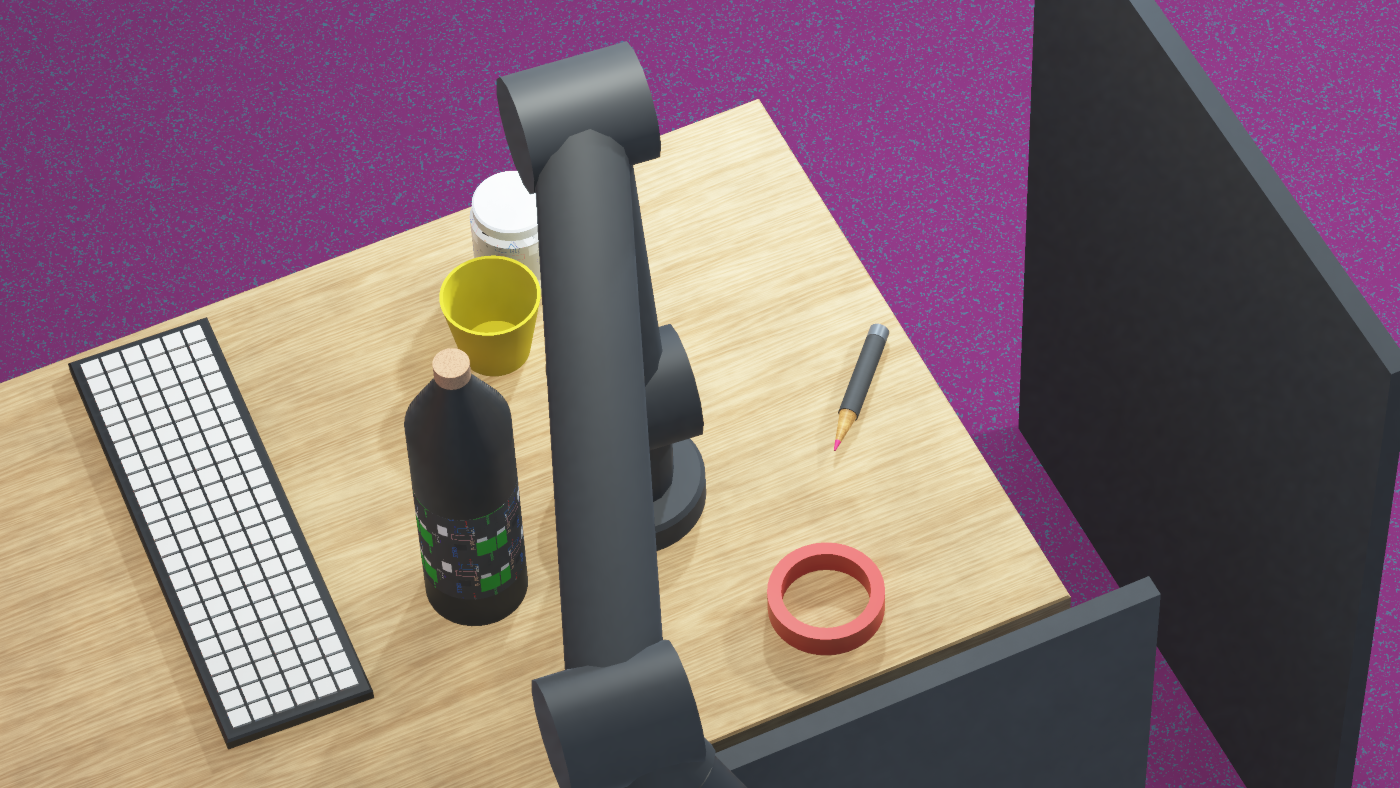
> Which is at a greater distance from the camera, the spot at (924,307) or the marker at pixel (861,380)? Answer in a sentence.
Comparing the marker at pixel (861,380) and the spot at (924,307), the more distant object is the spot at (924,307).
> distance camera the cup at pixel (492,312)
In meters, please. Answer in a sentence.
Looking through the camera, the cup at pixel (492,312) is about 4.32 m away.
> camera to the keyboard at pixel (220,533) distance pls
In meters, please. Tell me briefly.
The keyboard at pixel (220,533) sits 4.18 m from the camera.
